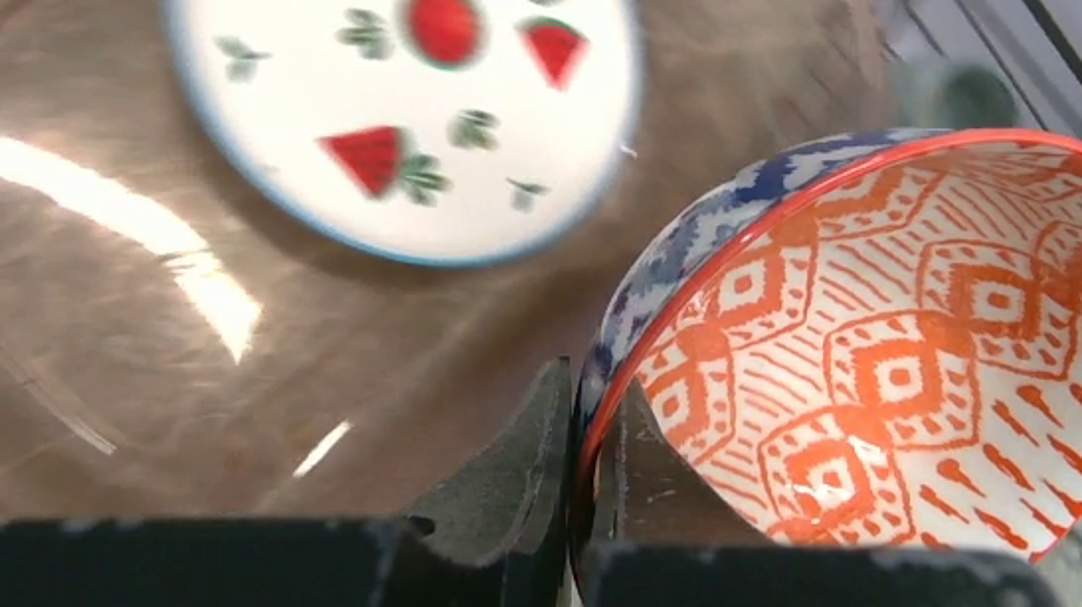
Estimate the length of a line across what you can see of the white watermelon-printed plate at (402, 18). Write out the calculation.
Actual size ≈ 20.9 cm
Edges: (173, 38), (639, 38)
Size in pixels = 639 - 173 = 466 px
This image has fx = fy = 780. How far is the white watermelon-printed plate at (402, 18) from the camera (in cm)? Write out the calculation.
Depth = focal length · actual size / size in pixels = 780 · 20.9 / 466 = 35.0 cm
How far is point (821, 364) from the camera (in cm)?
18.2
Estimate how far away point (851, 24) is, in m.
0.55
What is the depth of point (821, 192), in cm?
10.8
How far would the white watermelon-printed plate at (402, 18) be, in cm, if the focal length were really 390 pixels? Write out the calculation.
Depth = focal length · actual size / size in pixels = 390 · 20.9 / 466 = 17.5 cm
